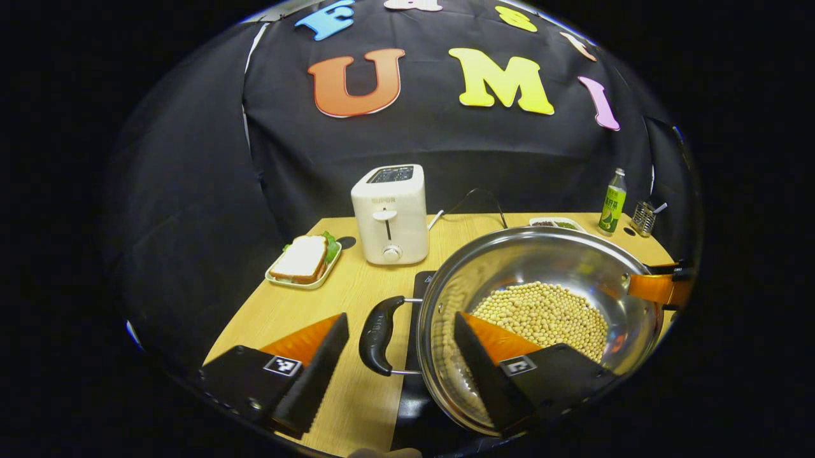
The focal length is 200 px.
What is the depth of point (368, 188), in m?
0.314
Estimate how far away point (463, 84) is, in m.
0.428
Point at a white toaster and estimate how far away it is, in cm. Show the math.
Position in the image: (389, 191)
Edges: (356, 218), (426, 212)
Span in pixels = sqrt((426 - 356)^2 + (218 - 212)^2) = 70 px
Actual span: about 11.5 cm
Distance = focal length * actual span / span in pixels = 200 * 11.5 / 70 = 32.9 cm
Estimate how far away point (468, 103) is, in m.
0.459
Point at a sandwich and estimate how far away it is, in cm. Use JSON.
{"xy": [309, 253], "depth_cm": 34.5}
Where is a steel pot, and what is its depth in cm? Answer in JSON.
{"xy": [519, 255], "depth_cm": 21.9}
